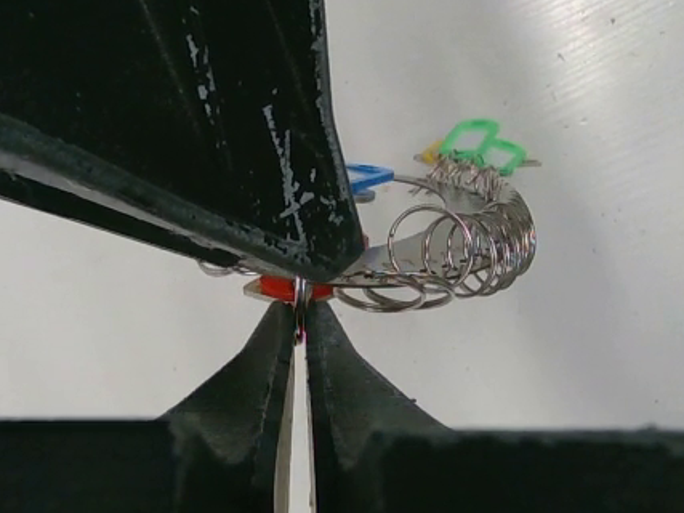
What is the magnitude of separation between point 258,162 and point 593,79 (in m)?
0.282

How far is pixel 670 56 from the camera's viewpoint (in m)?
0.315

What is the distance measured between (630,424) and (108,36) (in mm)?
371

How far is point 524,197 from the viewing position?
1.178ft

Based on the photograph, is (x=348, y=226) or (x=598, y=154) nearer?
(x=348, y=226)

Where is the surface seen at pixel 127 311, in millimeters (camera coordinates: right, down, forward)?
(-174, 45, 500)

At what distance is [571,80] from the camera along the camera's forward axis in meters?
0.335

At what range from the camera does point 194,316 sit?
0.473m

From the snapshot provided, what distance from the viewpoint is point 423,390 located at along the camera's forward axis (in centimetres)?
41.4

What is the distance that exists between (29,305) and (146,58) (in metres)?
0.531

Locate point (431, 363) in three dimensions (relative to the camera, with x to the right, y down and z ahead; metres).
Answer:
(0.057, 0.068, 0.407)

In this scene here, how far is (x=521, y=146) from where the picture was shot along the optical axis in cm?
35.2

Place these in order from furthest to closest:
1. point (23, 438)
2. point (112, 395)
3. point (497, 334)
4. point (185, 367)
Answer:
point (112, 395), point (185, 367), point (497, 334), point (23, 438)

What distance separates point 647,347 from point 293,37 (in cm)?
32.0

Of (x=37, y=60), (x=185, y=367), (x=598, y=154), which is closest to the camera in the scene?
(x=37, y=60)

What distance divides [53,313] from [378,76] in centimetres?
35.5

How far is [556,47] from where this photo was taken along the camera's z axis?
33.3 centimetres

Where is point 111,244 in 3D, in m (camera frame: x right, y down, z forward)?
(-0.183, -0.009, 0.488)

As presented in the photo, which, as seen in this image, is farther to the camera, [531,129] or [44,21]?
[531,129]

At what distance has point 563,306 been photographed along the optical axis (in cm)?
36.7

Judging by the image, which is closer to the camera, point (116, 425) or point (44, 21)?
point (116, 425)

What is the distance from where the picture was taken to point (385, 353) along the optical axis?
1.373 feet

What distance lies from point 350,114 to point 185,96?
0.305 m
